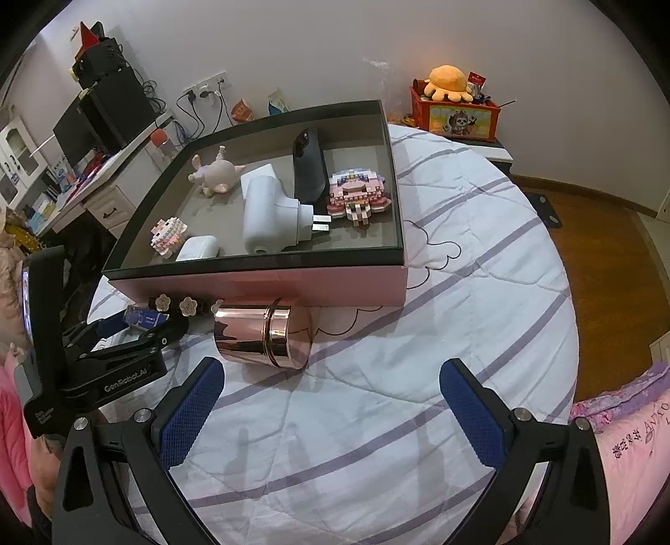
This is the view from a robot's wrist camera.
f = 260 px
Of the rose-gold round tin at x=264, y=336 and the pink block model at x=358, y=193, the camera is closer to the rose-gold round tin.
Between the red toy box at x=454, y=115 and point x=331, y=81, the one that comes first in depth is the red toy box at x=454, y=115.
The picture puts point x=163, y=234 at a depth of 22.9 cm.
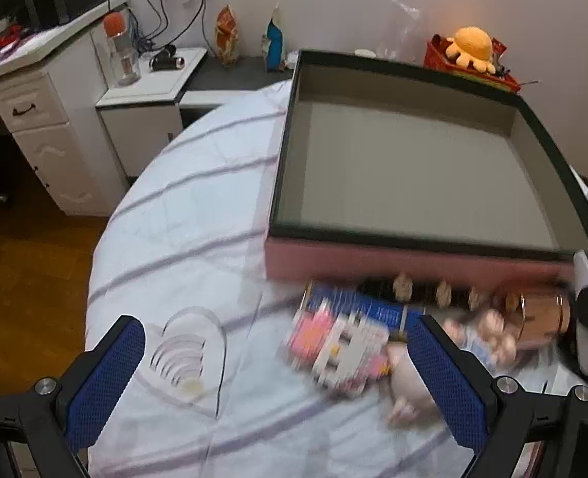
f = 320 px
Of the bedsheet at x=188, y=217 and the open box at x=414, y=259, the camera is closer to the open box.
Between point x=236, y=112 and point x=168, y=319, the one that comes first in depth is point x=168, y=319.
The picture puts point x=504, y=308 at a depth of 18.7 cm.
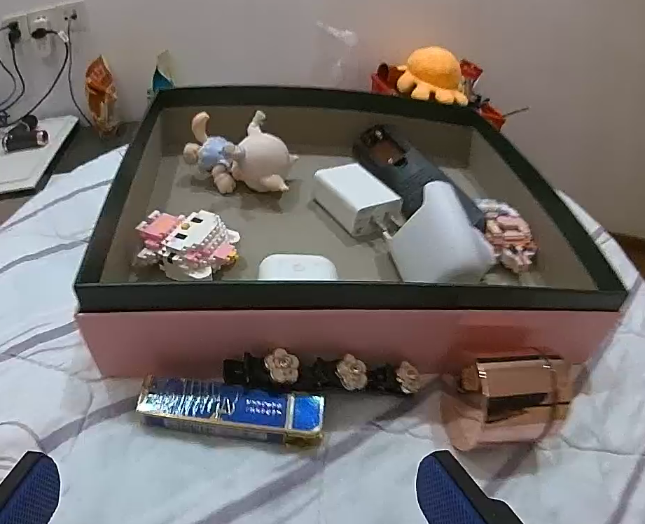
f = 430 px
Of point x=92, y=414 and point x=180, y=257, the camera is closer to point x=92, y=414.
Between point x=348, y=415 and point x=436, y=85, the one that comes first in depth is point x=348, y=415.
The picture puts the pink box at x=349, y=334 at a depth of 18.1 cm.
